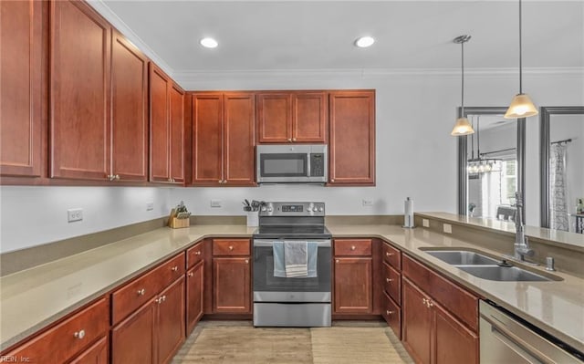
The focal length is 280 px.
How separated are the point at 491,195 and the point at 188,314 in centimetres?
350

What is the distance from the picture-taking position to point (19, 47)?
3.88 ft

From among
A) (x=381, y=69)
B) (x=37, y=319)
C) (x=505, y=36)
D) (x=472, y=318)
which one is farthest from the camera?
(x=381, y=69)

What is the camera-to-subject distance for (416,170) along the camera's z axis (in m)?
3.40

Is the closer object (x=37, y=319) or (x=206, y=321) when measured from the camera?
(x=37, y=319)

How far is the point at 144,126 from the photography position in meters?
2.22

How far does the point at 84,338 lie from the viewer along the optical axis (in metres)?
1.20

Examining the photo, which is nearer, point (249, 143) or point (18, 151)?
point (18, 151)

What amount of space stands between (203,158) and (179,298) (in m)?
1.52

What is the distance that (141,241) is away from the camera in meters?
2.40

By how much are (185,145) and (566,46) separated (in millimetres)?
3963

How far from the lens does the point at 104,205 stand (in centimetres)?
226

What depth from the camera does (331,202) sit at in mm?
3395

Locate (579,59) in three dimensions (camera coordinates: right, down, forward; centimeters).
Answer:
(309, -131, 305)

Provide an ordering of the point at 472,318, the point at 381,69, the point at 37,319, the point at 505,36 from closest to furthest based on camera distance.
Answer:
the point at 37,319, the point at 472,318, the point at 505,36, the point at 381,69

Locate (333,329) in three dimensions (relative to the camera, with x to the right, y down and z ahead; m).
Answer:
(0.39, 1.40, 2.69)

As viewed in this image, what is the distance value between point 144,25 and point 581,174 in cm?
480

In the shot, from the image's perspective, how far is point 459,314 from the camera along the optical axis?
4.94ft

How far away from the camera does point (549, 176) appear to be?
330cm

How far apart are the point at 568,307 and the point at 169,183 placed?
2789 millimetres

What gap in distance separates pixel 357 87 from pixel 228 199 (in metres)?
2.03

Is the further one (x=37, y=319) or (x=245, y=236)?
(x=245, y=236)

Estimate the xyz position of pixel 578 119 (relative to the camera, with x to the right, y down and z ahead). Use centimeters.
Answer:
(337, -73, 335)
